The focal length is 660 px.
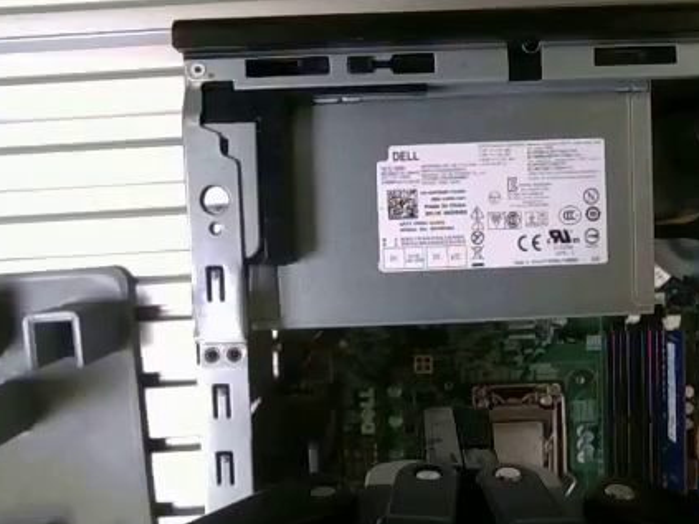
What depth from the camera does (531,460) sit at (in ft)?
1.18

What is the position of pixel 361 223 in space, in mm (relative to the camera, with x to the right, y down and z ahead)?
(4, -13, 223)

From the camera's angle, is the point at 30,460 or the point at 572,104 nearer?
the point at 572,104

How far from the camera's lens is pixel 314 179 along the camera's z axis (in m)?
0.22

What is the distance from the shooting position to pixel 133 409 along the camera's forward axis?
39.2 cm

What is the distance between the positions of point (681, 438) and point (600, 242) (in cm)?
17.8

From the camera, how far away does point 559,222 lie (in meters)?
0.22

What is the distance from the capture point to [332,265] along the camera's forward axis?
22.4cm

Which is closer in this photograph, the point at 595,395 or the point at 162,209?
the point at 595,395

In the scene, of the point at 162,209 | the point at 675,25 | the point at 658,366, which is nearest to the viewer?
the point at 675,25

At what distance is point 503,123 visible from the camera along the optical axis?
217mm

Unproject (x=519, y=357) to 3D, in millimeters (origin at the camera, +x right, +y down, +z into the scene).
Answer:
(97, 54, 364)

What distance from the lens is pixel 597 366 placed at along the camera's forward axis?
0.36 metres

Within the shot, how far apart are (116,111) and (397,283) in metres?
0.24

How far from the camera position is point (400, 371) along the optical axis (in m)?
0.37

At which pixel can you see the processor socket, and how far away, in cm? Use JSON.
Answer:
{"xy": [516, 423], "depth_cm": 36.1}

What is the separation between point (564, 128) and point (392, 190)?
6.2cm

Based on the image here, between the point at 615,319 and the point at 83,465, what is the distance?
1.043 ft
